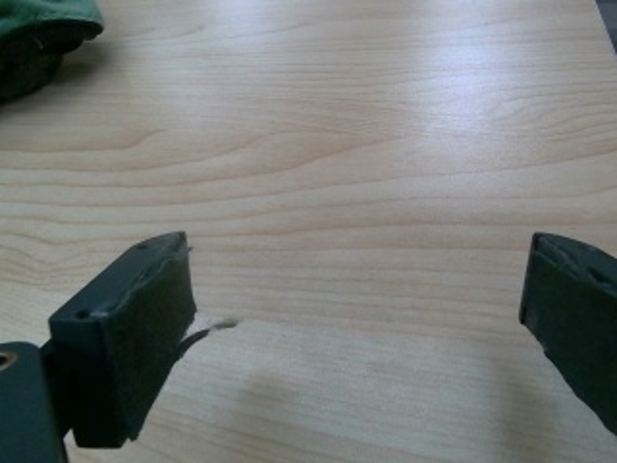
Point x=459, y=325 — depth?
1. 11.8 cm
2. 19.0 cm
1.
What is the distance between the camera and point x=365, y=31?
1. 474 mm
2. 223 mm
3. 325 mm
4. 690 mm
2.
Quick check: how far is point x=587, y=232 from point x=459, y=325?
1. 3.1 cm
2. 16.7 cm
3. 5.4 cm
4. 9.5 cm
3.
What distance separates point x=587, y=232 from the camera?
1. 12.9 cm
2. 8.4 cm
1.
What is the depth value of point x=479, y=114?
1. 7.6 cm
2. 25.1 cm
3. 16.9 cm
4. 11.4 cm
3.
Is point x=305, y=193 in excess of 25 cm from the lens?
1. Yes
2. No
2.
